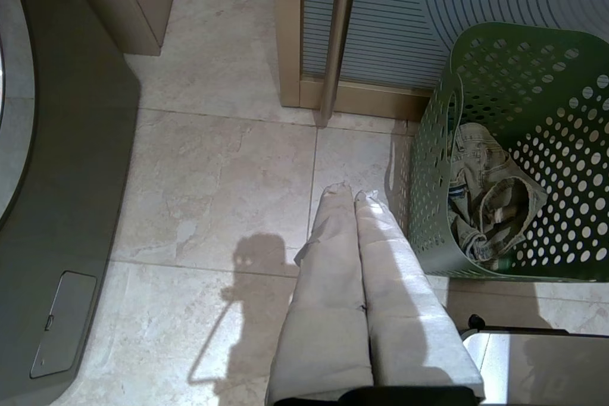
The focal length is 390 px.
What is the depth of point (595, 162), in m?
0.614
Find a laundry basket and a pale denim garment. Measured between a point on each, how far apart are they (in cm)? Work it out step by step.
Laundry basket: at (535, 81), depth: about 69.3 cm
Pale denim garment: at (498, 198), depth: about 74.9 cm
Difference across the image: about 21.4 cm
Depth difference = 74.9 - 69.3 = 5.6 cm
Distance = sqrt(difference across the image^2 + depth difference^2) = sqrt(21.4^2 + 5.6^2) = 22.1 cm
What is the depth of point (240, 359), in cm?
75.3
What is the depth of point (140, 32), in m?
0.822
